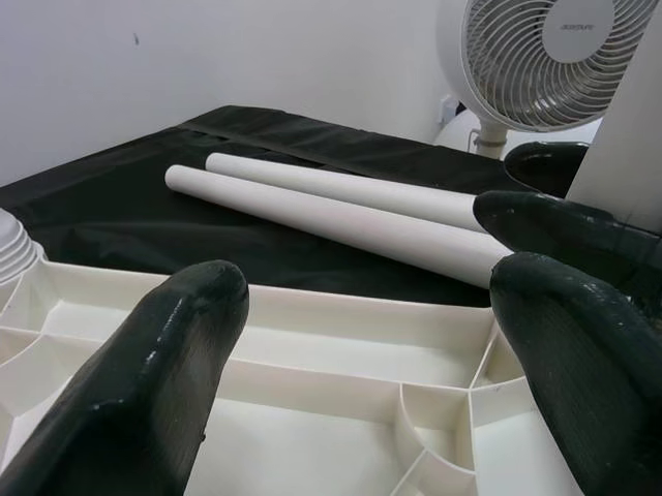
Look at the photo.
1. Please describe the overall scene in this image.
A white tray divided into compartments lies in the foreground, beneath dark gripper fingers. Behind it, two long white cylindrical tubes rest on a black covering. A white fan stands at the upper right, near a plain pale wall.
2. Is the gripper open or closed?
The gripper is open.
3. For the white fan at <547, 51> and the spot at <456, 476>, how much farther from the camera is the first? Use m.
Roughly 0.335 meters.
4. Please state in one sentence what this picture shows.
The picture shows dark gripper fingers above a white compartmented tray, with two white tubes lying on a black surface and a white fan in the background.
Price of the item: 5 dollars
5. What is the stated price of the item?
The stated price is 5 dollars.
